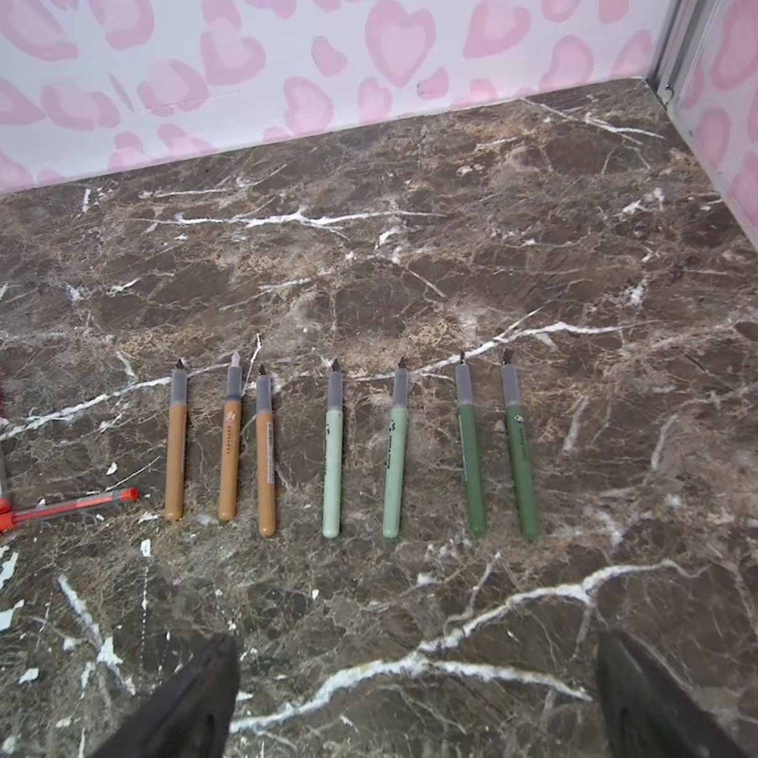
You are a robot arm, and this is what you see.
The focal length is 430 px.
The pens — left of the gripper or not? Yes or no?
yes

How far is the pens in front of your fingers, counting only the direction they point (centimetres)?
Measured along the approach axis, the fingertips are short of the pens by 16.5 cm.

